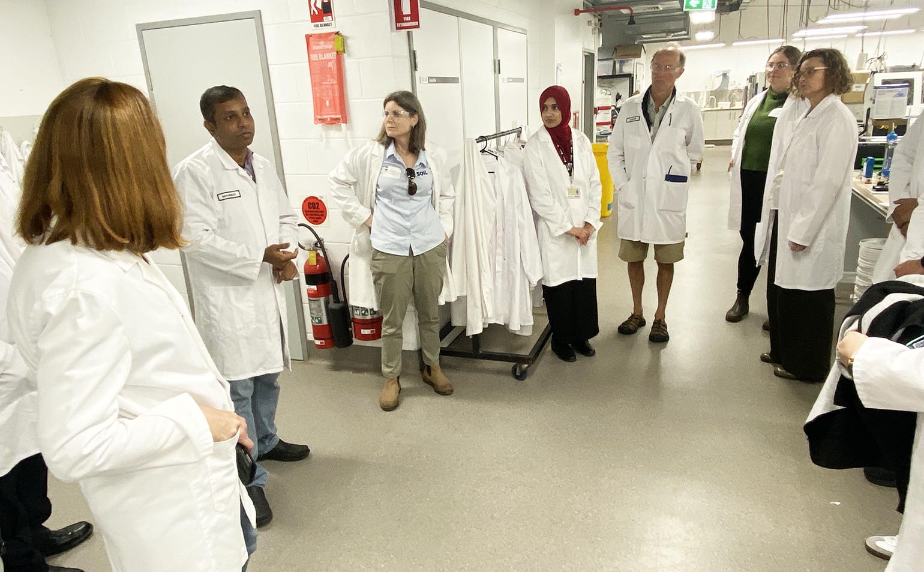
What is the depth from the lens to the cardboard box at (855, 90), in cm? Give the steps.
Edges: (859, 71), (851, 105)
True size parallel to the image plane: about 34.1 cm
Size in pixels = sqrt((859 - 851)^2 + (105 - 71)^2) = 35 px
Focal length: about 570 px
Depth = focal length * true size / size in pixels = 570 * 34.1 / 35 = 555.3 cm
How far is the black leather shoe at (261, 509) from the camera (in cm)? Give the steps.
Edges: (254, 485), (265, 527)
True size parallel to the image plane: about 16.5 cm
Size in pixels = sqrt((265 - 254)^2 + (527 - 485)^2) = 43 px
Depth = focal length * true size / size in pixels = 570 * 16.5 / 43 = 218.7 cm
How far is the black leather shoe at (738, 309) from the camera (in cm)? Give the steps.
Edges: (747, 294), (732, 323)
True size parallel to the image plane: about 22.8 cm
Size in pixels = sqrt((747 - 732)^2 + (323 - 294)^2) = 33 px
Depth = focal length * true size / size in pixels = 570 * 22.8 / 33 = 393.8 cm
